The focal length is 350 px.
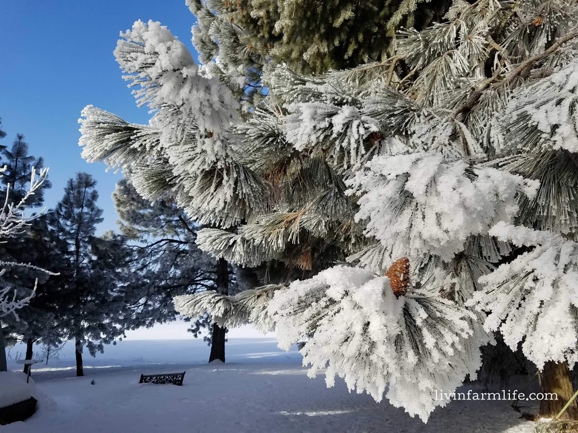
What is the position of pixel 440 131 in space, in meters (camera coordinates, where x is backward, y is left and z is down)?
(-1.70, -0.73, -0.41)

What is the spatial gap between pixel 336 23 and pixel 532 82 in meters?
2.20

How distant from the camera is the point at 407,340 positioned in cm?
93

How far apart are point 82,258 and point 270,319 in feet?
43.5

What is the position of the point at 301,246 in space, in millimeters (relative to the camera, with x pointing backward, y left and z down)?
(-4496, -157, 386)

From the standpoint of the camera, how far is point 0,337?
17.8ft

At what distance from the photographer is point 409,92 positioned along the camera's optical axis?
3.22 metres

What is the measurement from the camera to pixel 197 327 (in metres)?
14.2

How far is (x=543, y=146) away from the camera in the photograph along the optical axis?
123 cm

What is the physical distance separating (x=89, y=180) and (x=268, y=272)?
37.3 feet

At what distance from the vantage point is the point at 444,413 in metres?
5.49

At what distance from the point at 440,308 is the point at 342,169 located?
4.05 feet

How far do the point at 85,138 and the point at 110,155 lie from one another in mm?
128

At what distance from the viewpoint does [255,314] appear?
9.99 ft

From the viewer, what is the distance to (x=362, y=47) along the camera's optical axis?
3881 mm

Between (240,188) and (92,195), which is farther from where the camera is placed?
(92,195)

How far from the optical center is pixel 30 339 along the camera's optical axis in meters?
12.4

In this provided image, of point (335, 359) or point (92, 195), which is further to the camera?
point (92, 195)

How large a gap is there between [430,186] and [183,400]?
7890mm

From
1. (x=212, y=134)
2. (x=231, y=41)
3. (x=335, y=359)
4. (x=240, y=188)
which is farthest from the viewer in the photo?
(x=231, y=41)

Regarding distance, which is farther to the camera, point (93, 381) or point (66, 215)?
point (66, 215)

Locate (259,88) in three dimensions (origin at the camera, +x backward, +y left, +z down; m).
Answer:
(-5.74, 0.48, -2.10)

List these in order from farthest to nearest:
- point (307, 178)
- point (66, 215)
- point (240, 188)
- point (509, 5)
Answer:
point (66, 215) → point (509, 5) → point (307, 178) → point (240, 188)
